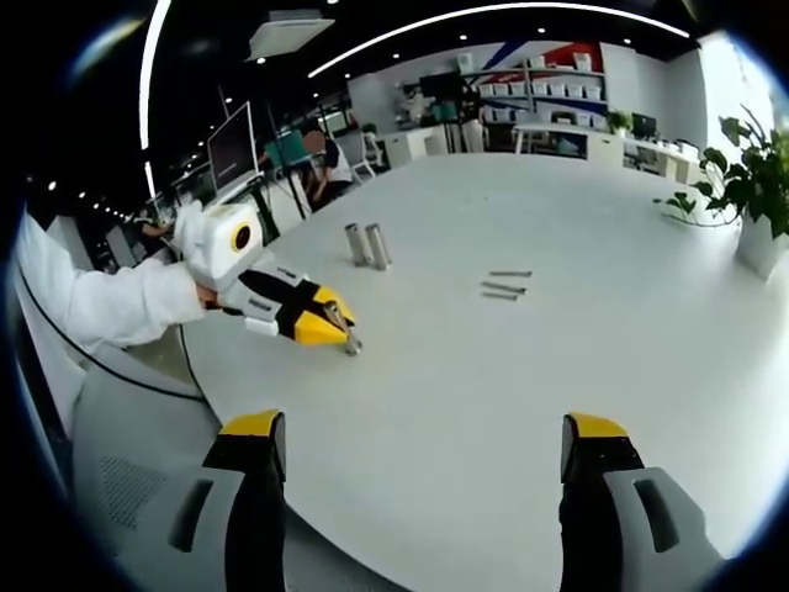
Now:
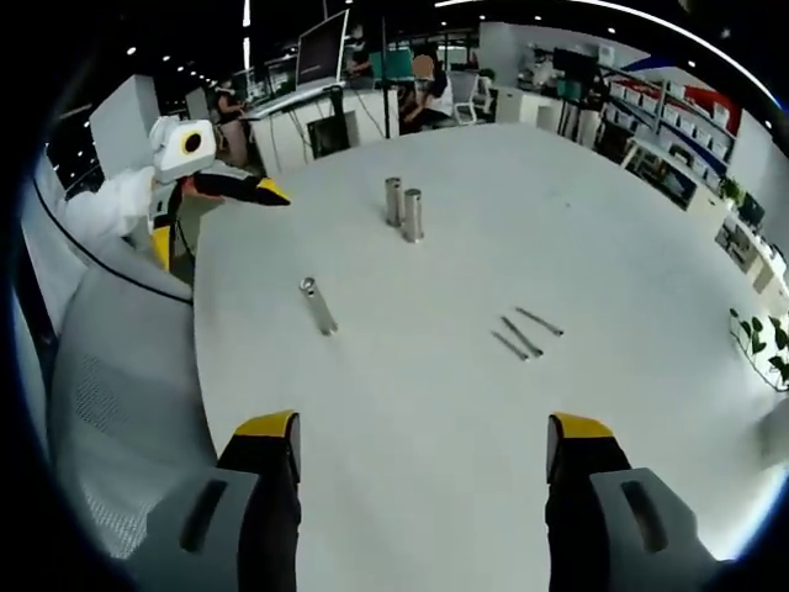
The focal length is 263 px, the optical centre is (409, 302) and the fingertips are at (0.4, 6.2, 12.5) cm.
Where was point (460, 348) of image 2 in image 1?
[464, 313]
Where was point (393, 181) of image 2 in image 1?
[352, 227]
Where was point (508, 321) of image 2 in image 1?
[488, 283]
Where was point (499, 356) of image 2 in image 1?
[493, 306]
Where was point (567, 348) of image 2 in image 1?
[541, 281]
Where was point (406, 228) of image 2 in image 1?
[375, 261]
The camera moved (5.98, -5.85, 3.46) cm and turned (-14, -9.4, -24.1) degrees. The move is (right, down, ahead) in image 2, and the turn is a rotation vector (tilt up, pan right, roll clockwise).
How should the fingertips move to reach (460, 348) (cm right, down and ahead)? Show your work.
Same point in image 1: (464, 313)
Lens distortion: small
Corrected for the turn = (464, 313) rotated by (14, 9.4, 24.1) degrees = (514, 281)
Shift in y = 281 - 348 = -67 px
Pixels from centre = 281 - 302 = -21 px
Depth = (focal length · move down - pixels from centre · move ahead) / shift = (263 · (-5.85) - (-21) · 3.46) / (-67) = (-1538.55 - (-72.66)) / (-67) = -1465.89 / (-67) = 21.9 cm
Right of the camera = (x - centre x) · depth / focal length = (460 - 409) · 21.9 / 263 = 4.2 cm
Down from the camera = (y - centre y) · depth / focal length = (348 - 302) · 21.9 / 263 = 3.8 cm
From the fingertips = (right, down, depth) - fingertips = (4.2, 3.8, 21.9) - (0.4, 6.2, 12.5) = (3.8, -2.4, 9.4) cm
Between the fingers? no
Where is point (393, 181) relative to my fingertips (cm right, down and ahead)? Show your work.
Same point in image 1: (352, 227)
Lens distortion: small
Corrected for the turn = (352, 227) rotated by (14, 9.4, 24.1) degrees = (444, 144)
Shift in x = 444 - 393 = 51 px
Pixels from centre = 444 - 409 = 35 px
Depth = (focal length · move right - pixels from centre · move ahead) / shift = (263 · 5.98 - 35 · 3.46) / 51 = (1572.74 - 121.1) / 51 = 1451.64 / 51 = 28.5 cm
Right of the camera ≈ -1.9 cm
Down from the camera ≈ -14.0 cm
From the fingertips = (right, down, depth) - fingertips = (-1.9, -14.0, 28.5) - (0.4, 6.2, 12.5) = (-2.3, -20.2, 16.0) cm
Between the fingers? no
